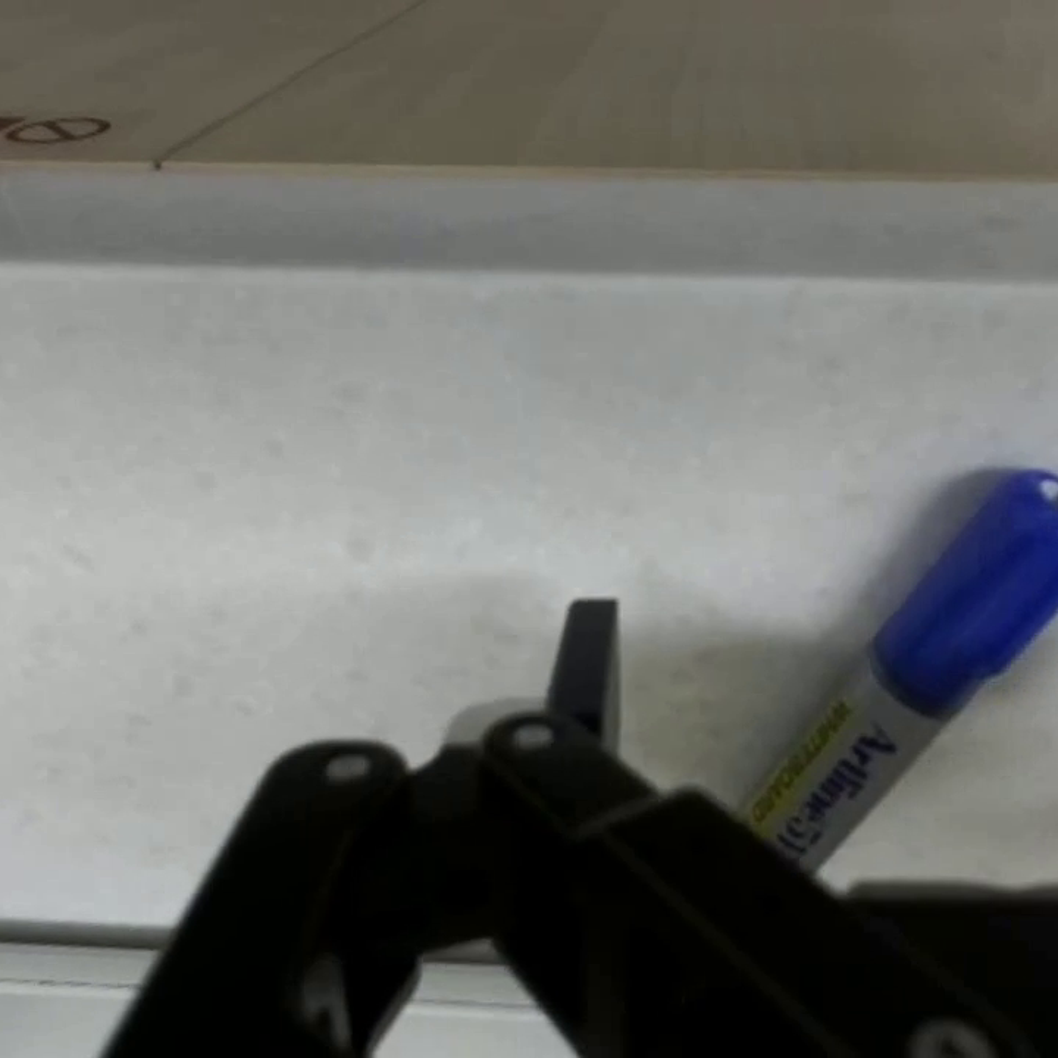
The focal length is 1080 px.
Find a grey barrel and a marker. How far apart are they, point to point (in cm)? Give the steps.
Grey barrel: pixel (838, 776), depth ≈ 17.6 cm
Marker: pixel (929, 661), depth ≈ 16.3 cm
Gap across the image ≈ 2.4 cm
Depth gap = 17.6 - 16.3 = 1.3 cm
Total distance = √(gap across the image² + depth gap²) = √(2.4² + 1.3²) = 2.7 cm
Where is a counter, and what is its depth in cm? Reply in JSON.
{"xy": [182, 485], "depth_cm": 17.3}
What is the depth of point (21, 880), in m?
0.235
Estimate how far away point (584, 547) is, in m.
0.175
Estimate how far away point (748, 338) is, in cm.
15.2
